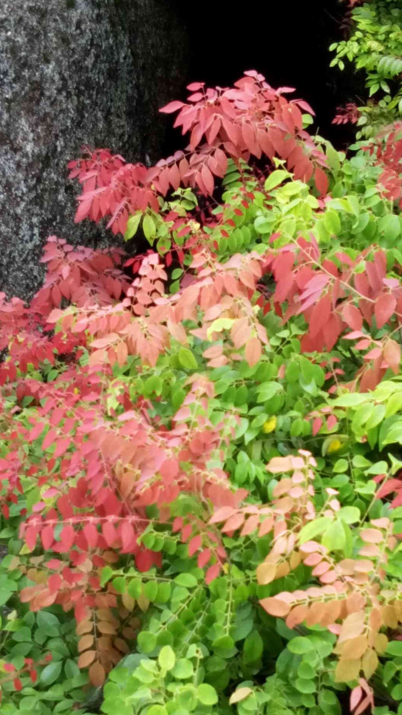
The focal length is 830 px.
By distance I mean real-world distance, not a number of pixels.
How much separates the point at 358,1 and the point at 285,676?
4.16 m

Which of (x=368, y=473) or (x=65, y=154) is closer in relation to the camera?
(x=368, y=473)

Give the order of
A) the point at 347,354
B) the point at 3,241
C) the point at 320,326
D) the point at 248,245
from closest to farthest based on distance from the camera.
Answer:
the point at 320,326 < the point at 347,354 < the point at 248,245 < the point at 3,241

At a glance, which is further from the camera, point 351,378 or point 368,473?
point 351,378

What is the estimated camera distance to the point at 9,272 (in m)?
4.33

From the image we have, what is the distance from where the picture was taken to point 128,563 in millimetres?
2203

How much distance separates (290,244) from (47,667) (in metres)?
1.31

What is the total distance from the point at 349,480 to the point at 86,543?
0.70 m

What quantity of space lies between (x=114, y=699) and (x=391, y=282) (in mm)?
1164

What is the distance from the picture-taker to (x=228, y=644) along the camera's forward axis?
76.1 inches

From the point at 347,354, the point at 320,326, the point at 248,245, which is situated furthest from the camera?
the point at 248,245

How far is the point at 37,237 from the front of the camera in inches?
173

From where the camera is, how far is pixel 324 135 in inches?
219

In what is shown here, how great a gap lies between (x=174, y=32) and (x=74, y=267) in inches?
96.9

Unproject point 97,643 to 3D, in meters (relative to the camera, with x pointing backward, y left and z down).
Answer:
(-2.12, 0.27, 0.75)

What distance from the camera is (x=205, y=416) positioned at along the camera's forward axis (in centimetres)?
203

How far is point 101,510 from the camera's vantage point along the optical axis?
6.90 ft

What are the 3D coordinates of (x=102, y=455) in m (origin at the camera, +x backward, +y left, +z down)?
(-2.01, 0.24, 0.24)

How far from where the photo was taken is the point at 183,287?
8.65ft

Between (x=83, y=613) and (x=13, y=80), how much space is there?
3.10 meters

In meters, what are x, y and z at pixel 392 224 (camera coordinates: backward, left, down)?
(-2.40, -0.55, -0.38)

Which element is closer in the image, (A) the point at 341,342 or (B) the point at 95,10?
(A) the point at 341,342

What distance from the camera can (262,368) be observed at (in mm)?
2230
